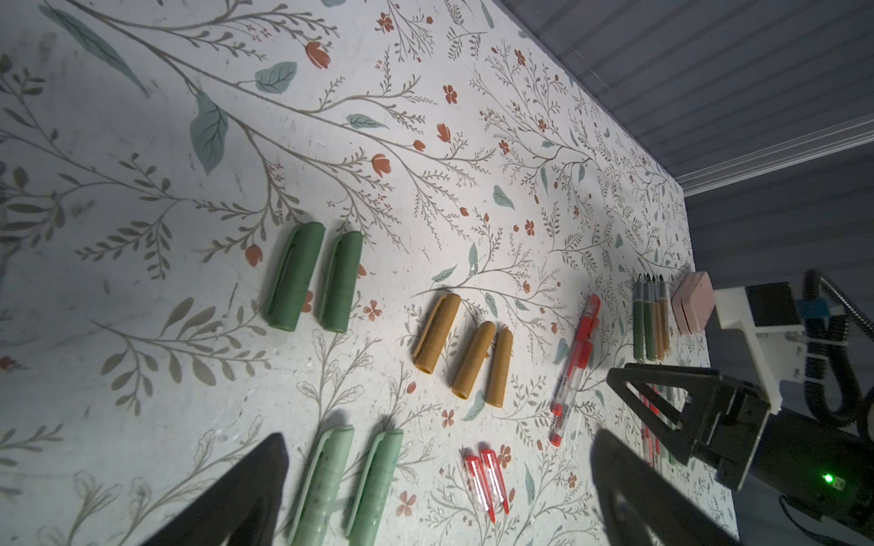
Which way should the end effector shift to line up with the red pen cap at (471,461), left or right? That's right.
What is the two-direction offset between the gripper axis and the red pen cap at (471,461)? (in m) You'd move 0.025 metres right and 0.123 metres down.
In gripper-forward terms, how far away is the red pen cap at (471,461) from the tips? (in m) I'd say 0.076 metres.
